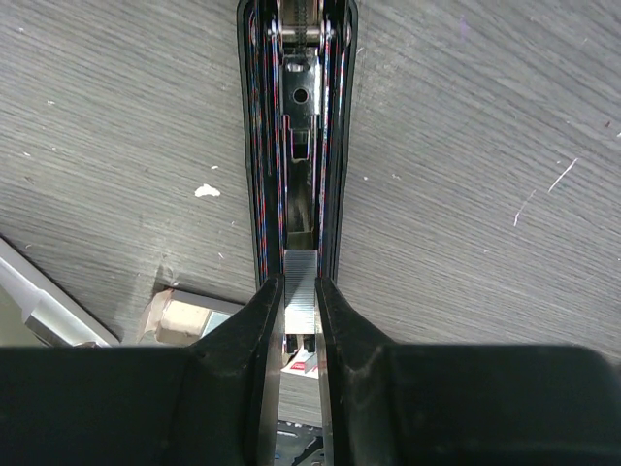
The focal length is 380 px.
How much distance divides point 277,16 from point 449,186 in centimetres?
10.3

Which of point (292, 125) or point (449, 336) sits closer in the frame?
point (292, 125)

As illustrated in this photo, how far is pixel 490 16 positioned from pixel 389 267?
11.7 cm

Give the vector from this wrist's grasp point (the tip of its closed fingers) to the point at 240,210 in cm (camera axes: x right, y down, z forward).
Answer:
(-2.7, -3.0, 2.1)

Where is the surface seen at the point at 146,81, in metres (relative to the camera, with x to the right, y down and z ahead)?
(-0.055, -0.054, 0.132)

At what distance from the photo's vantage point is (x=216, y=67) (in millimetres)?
130

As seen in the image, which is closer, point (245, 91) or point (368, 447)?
point (368, 447)

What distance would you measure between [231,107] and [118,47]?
40mm

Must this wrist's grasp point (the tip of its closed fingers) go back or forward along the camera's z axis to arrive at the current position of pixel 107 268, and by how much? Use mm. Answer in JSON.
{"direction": "forward", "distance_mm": 42}

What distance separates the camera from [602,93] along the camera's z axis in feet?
0.46

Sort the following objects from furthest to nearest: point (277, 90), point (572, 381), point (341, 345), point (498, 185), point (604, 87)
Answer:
point (498, 185), point (604, 87), point (277, 90), point (341, 345), point (572, 381)

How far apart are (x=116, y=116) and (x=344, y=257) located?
117mm

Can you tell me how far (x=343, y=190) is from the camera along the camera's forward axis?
0.15 meters

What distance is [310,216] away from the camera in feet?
0.47

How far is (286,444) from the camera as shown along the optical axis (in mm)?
344

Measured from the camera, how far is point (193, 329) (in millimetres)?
222

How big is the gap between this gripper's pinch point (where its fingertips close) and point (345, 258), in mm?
49

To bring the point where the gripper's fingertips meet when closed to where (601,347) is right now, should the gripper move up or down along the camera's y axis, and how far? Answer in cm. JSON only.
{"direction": "down", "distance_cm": 5.7}

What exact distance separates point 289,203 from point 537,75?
0.10 meters

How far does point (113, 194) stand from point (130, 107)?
1.67 inches

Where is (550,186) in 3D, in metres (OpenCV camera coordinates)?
(0.109, -0.023, 0.168)

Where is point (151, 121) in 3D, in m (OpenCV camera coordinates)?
(-0.057, -0.043, 0.141)

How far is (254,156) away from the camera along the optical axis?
0.14 m

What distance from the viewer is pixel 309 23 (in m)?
0.10

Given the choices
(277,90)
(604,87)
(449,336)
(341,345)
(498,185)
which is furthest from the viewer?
(449,336)

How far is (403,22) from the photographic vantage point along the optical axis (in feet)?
0.40

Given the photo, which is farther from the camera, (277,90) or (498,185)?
(498,185)
